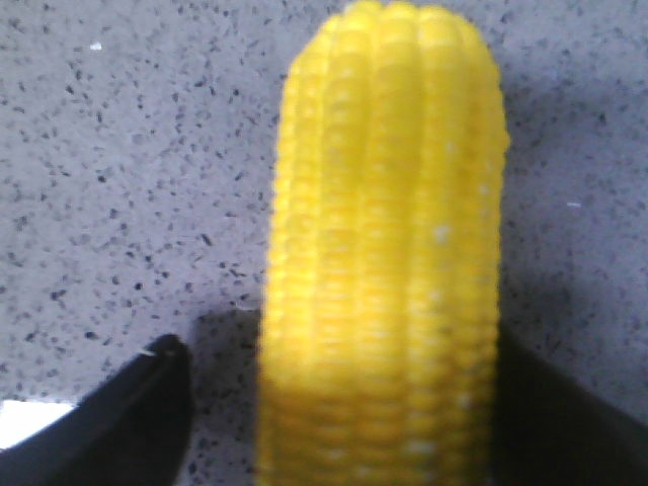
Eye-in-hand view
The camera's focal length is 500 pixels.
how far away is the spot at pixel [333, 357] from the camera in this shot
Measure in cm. About 9.1 centimeters
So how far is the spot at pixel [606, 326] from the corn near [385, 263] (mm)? About 83 millimeters
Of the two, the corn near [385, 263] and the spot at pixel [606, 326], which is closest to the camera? The corn near [385, 263]
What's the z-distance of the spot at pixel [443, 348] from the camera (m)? About 0.089 meters
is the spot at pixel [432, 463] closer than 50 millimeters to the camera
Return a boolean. False
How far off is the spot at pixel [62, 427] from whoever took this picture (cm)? About 7.7 centimeters
